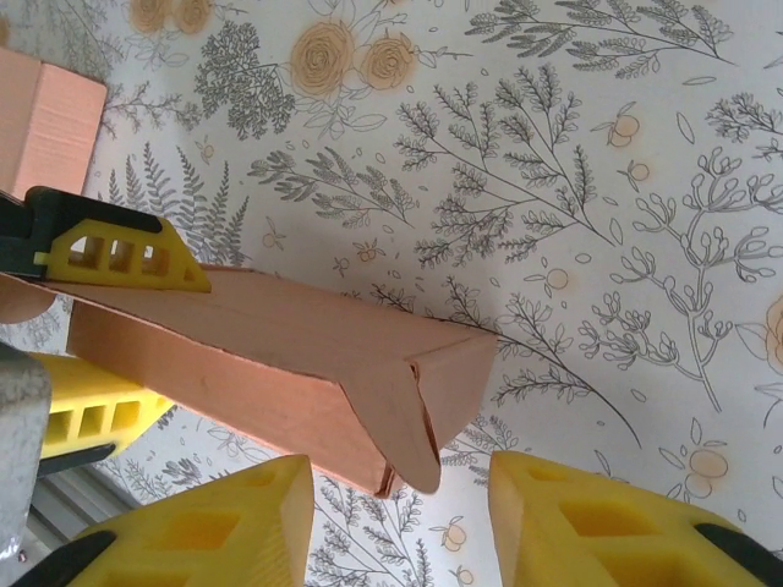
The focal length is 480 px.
From the end effector fingertips to the paper box near (50, 104) it is 344 mm.
